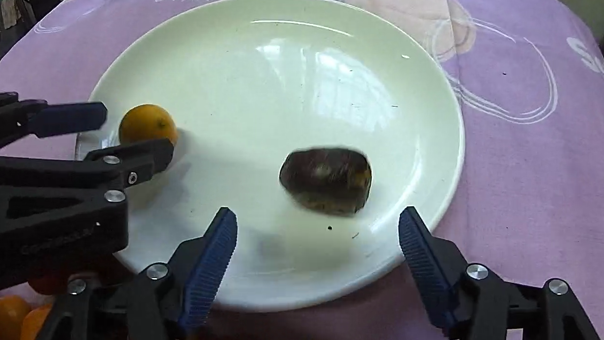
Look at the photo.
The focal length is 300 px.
Looking at the picture, what's the actual width of the dark wrinkled fruit? Measure in mm. Use a full sentence.
=> The dark wrinkled fruit has a width of 46 mm.
From where this photo was taken, how far away is the dark wrinkled fruit? Measure in mm. Use a full sentence.
=> Looking through the camera, the dark wrinkled fruit is about 141 mm away.
How far from the dark wrinkled fruit at (326, 180) is the plate at (258, 79)? Measure in mm. Use a full sentence.
=> The plate at (258, 79) and the dark wrinkled fruit at (326, 180) are 117 mm apart.
I'd like the distance from the camera to the plate. Measure in mm. Use a full sentence.
=> The plate is at a depth of 224 mm.
